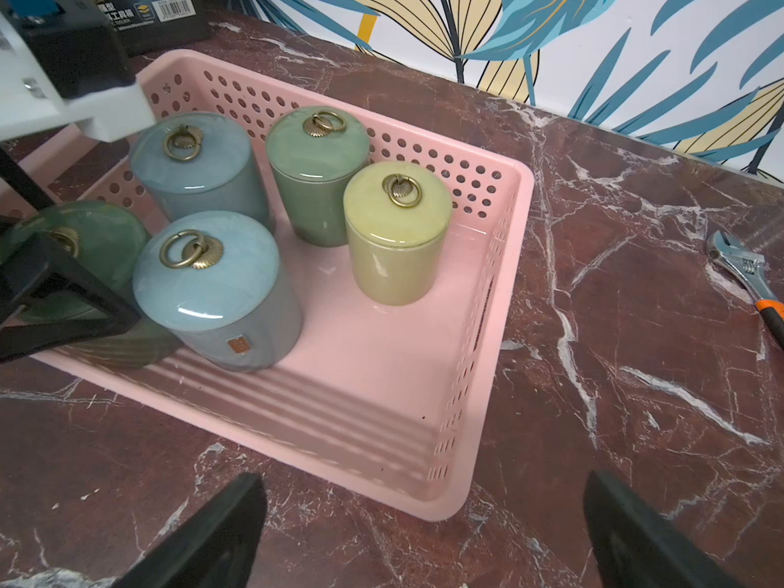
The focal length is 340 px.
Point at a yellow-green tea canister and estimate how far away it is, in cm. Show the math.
Pixel: (396, 198)
Opposite edges: (348, 239), (447, 226)
Apparent span = √((447 − 348)² + (239 − 226)²) = 100 px
True span ≈ 7.1 cm
Distance = focal length × true span / apparent span = 340 × 7.1 / 100 = 24.1 cm
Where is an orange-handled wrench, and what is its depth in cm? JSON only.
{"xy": [745, 263], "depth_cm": 36.7}
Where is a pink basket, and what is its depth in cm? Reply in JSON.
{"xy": [366, 410], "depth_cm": 26.1}
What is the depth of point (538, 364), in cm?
29.7
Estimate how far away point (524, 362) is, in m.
0.297
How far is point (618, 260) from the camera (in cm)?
36.2
